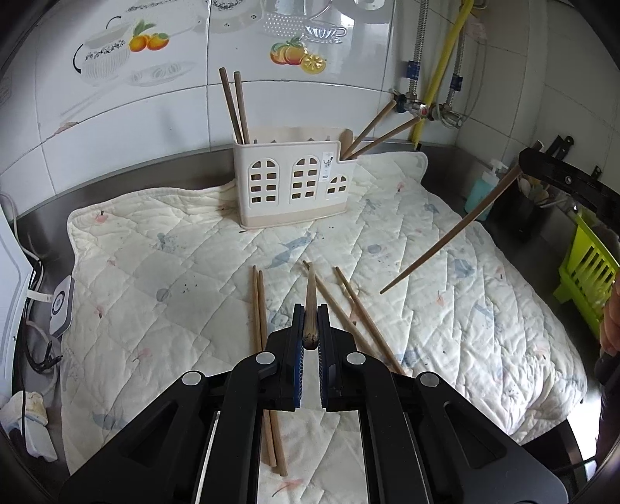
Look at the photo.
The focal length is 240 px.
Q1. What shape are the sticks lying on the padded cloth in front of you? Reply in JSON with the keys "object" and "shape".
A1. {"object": "sticks on the padded cloth", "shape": "long, thin and straight"}

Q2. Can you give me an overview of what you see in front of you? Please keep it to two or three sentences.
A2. I'm looking at a counter covered by a white quilted mat, with several wooden chopsticks lying on it and a pale plastic holder with more sticks in it near the back wall. My black gripper is in the foreground, and another black gripper reaches in from the right with a wooden stick. Behind the counter are white tiles decorated with fruit and kitchenware, with a yellow pipe and metal hoses, and a bright green basket sits off to the right.

Q3. Need depth of the cream utensil holder at pixel (294, 182) from the camera. Measure in metres.
A3. 0.340 m.

Q4. How far off is the white quilted mat at pixel (174, 248) from whoever took this picture, in metres?
A4. 0.319 m.

Q5. Is point (162, 131) in excess of 0.2 m from the lens? Return a boolean.
A5. True

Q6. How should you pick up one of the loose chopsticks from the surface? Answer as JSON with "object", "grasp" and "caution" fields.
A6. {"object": "loose chopstick", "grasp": "close the jaws across its thin width, near the middle of its length", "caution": "grip only one stick where two lie side by side, and avoid pinching the soft fabric underneath"}

Q7. how much deeper in the frame is point (290, 240) than the wooden chopstick at pixel (310, 306)
Measure in metres.
A7. 0.229 m.

